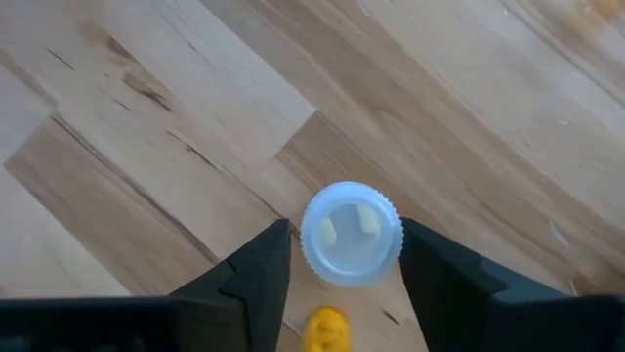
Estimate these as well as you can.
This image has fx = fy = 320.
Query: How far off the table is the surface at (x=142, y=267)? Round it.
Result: 0.00 meters
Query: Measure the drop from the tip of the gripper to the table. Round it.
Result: 0.05 meters
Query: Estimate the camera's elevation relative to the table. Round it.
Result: 0.16 meters
